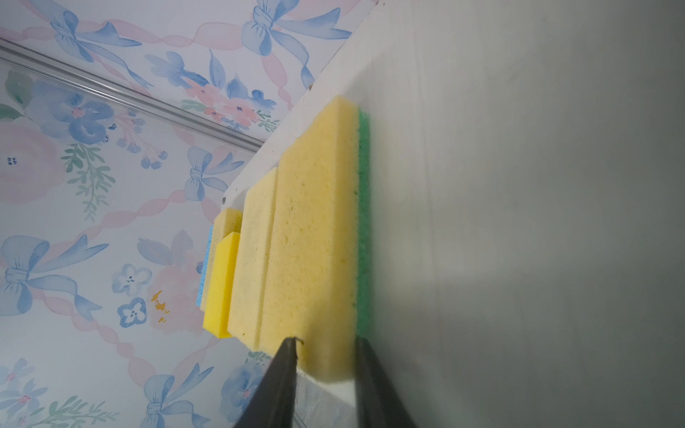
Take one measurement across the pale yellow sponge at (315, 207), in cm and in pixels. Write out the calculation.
True size: about 11.3 cm
Edge pixels: (305, 370), (321, 112)
Size in pixels = sqrt((321 - 305)^2 + (370 - 112)^2) = 258 px
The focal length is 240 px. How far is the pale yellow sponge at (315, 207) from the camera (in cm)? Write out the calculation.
Depth = focal length * true size / size in pixels = 240 * 11.3 / 258 = 10.5 cm
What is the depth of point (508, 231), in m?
0.066
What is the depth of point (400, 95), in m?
0.112
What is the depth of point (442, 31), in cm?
9.8
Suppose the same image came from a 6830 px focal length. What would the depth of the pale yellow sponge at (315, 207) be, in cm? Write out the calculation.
Depth = focal length * true size / size in pixels = 6830 * 11.3 / 258 = 299.1 cm
